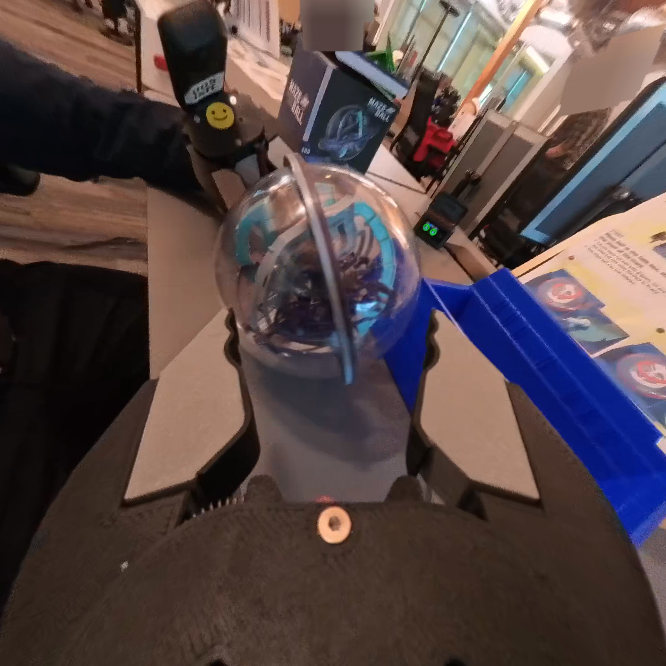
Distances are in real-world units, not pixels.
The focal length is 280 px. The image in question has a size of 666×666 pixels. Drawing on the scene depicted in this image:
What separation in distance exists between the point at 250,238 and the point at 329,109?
50.8 centimetres

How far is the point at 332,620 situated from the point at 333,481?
0.19 m

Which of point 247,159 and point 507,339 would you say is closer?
point 247,159

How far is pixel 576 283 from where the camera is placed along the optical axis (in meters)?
0.38

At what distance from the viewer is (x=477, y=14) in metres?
4.83

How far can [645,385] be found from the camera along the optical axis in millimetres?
315

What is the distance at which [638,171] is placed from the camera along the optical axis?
1.903ft

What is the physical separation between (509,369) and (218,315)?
39.5 centimetres

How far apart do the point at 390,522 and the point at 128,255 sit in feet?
4.86

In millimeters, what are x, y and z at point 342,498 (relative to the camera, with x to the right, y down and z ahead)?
(7, 123, 207)

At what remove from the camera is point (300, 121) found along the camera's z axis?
1.777 ft

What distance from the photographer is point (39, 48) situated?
75.64 inches

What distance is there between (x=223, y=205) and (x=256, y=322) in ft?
0.57

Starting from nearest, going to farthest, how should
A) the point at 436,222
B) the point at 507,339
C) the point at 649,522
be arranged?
the point at 649,522 < the point at 507,339 < the point at 436,222

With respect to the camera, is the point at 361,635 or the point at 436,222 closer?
the point at 361,635

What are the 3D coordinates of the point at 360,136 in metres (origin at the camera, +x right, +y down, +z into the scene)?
(0.057, -0.404, 0.575)

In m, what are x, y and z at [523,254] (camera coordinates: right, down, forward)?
(1.450, -0.599, 2.122)

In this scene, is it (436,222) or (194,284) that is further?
(436,222)

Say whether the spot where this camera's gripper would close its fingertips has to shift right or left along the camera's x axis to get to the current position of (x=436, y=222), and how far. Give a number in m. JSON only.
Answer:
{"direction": "right", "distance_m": 0.220}

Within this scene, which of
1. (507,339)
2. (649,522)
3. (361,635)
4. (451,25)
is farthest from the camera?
(451,25)

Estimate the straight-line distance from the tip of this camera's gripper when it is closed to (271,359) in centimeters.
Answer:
5.5

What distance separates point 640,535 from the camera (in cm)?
16.6

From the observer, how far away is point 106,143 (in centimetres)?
30.5

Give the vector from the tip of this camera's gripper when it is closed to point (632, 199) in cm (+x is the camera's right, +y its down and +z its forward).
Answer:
(63.7, -26.8, 44.0)

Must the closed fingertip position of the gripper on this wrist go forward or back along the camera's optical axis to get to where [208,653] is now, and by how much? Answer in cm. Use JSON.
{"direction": "back", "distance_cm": 11.6}

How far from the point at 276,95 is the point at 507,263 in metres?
2.04

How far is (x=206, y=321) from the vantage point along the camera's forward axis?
25.0cm
